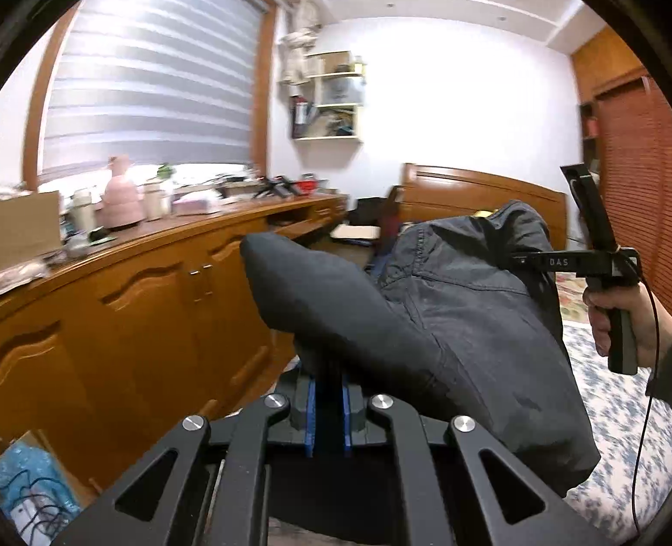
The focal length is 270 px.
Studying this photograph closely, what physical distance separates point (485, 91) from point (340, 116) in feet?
3.800

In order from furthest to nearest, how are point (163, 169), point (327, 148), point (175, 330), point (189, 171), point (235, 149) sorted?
1. point (327, 148)
2. point (235, 149)
3. point (189, 171)
4. point (163, 169)
5. point (175, 330)

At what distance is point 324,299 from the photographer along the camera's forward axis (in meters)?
0.103

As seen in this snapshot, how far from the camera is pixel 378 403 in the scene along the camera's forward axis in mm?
83

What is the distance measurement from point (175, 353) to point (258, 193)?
3.239ft

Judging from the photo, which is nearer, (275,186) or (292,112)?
(275,186)

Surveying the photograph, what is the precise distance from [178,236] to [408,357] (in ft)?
2.164

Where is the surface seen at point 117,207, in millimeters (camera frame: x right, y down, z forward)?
(-649, -208, 583)

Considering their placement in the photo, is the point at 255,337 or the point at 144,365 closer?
the point at 144,365

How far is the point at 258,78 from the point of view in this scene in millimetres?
1334

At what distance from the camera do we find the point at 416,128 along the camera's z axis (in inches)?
67.83

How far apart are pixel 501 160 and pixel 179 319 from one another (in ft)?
7.058

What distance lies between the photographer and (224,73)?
1079 mm

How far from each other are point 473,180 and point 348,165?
94.4cm

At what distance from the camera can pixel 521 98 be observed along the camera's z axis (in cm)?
135.9

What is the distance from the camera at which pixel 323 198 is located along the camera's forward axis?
1595 mm

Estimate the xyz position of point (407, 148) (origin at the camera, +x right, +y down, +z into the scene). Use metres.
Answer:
(0.537, -0.927, 1.794)

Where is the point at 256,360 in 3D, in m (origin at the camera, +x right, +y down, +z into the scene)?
(-0.316, 0.344, 0.991)

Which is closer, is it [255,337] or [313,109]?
[255,337]

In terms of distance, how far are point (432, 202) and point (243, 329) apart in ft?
4.931

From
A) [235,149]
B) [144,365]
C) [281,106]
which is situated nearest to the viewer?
[144,365]

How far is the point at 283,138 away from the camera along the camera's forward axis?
68.10 inches

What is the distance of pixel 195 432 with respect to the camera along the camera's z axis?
0.211 feet
